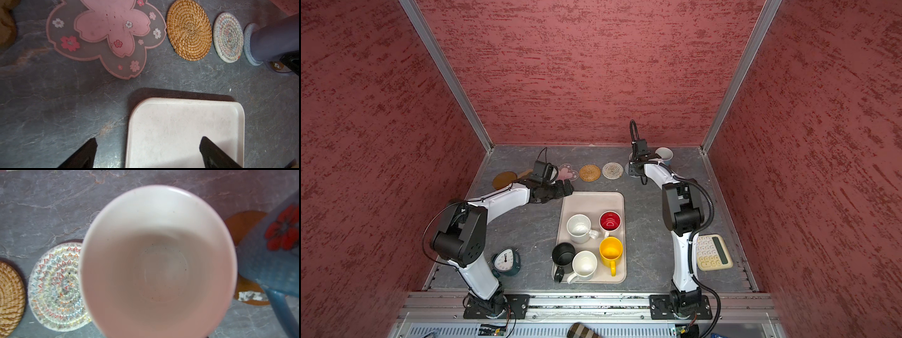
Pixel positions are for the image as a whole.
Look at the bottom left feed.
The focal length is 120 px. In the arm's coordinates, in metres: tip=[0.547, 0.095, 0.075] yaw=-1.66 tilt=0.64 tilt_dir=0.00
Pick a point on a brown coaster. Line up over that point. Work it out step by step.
Brown coaster: at (243, 221)
Going straight down, the gripper lands at: (158, 331)
Offset right in the image ≈ 0.104 m
Offset up in the image ≈ 0.108 m
Image right, in the arm's axes = (cos(yaw), sin(yaw)) = (cos(-1.66), sin(-1.66)) = (-0.089, -0.996)
Image up, in the arm's axes = (-sin(yaw), cos(yaw)) = (0.996, -0.089)
Move = offset right × image right + offset up × image up = 0.104 × (-0.089, -0.996) + 0.108 × (0.996, -0.089) = (0.098, -0.113) m
Target = tip + move = (0.547, 0.095) + (0.098, -0.113) = (0.645, -0.018) m
Distance to move = √(0.098² + (-0.113)²) = 0.150 m
Lined up to begin with (within 0.02 m)? 0.150 ≥ 0.02, so no
